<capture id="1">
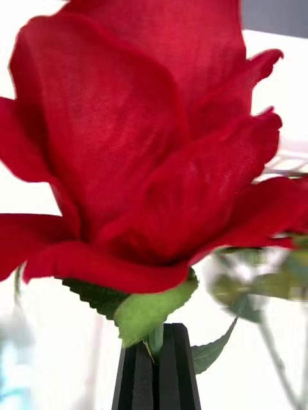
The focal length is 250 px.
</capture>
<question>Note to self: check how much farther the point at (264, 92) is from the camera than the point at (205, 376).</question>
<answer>0.065 m</answer>
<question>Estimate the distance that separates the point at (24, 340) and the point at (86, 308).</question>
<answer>0.074 m</answer>
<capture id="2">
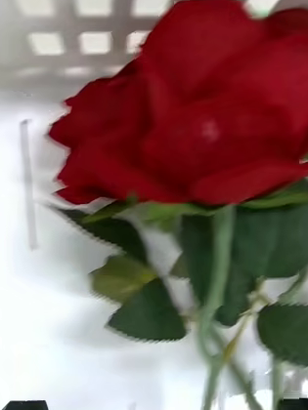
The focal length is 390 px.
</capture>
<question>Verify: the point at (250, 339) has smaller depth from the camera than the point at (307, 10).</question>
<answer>No</answer>
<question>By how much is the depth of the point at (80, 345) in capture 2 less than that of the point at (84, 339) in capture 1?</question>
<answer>0.047 m</answer>
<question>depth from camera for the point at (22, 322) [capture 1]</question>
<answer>0.276 m</answer>
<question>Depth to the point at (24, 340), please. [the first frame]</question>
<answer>0.273 m</answer>
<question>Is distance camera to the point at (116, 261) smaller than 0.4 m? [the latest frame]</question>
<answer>Yes</answer>
